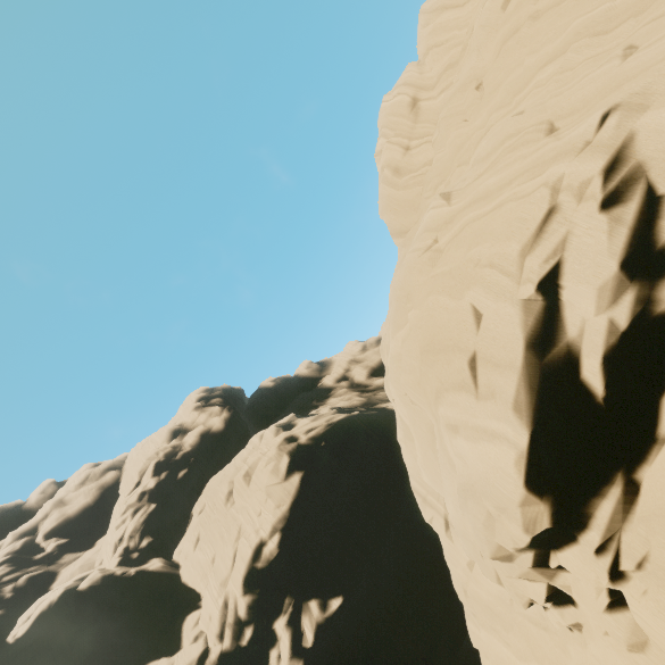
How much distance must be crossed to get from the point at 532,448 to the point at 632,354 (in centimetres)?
322

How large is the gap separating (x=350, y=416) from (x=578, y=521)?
159 feet

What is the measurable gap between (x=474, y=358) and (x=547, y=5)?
14798mm

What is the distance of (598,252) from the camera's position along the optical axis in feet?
26.9

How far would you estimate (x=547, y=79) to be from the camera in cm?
1225

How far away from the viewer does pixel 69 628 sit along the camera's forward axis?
1820 inches

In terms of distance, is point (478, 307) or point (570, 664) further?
point (570, 664)

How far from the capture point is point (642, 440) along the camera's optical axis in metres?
8.73

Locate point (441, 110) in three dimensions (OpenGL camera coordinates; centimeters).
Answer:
(573, 1167, -1925)

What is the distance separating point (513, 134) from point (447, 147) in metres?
7.11

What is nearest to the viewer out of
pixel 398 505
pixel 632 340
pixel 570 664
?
pixel 632 340

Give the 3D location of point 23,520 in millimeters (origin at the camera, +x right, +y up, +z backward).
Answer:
(-65771, -39885, -76474)

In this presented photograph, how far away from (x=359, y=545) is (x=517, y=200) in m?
44.7

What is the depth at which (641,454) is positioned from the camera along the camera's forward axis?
8706 millimetres

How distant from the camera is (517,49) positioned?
14876 mm

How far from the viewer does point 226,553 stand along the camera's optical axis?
146 feet

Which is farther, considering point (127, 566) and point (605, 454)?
point (127, 566)

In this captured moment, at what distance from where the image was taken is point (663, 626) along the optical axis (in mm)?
8705

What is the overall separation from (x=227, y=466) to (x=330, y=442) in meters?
17.8

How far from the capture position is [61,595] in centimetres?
4734

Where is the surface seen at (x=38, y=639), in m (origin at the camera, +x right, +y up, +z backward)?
(-37.11, -38.67, -45.31)

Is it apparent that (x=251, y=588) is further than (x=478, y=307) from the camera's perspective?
Yes

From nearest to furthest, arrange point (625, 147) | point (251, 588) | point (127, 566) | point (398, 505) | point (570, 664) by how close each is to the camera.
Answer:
point (625, 147) → point (570, 664) → point (251, 588) → point (398, 505) → point (127, 566)
